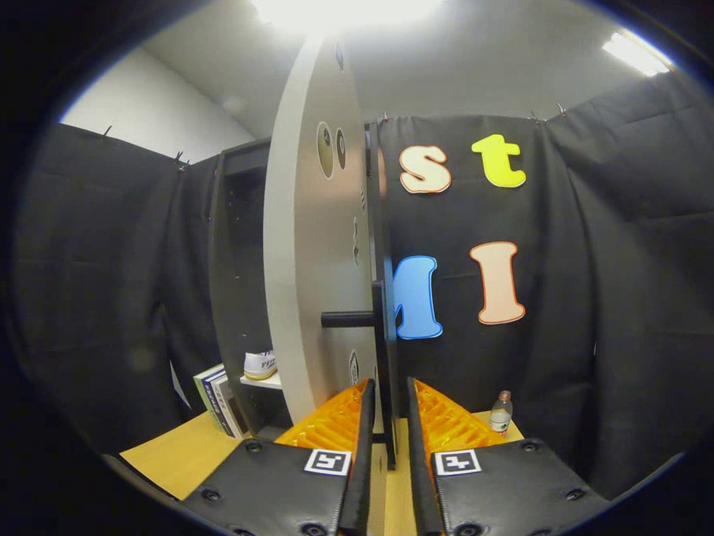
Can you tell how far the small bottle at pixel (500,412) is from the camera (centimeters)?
46.6 centimeters

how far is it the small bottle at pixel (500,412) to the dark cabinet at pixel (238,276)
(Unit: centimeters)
74.2 centimeters

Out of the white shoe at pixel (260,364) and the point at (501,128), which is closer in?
the white shoe at pixel (260,364)

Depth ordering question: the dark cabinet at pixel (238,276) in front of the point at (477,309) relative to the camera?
yes

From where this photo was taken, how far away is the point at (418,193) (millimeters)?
753 millimeters

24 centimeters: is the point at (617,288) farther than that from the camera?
yes

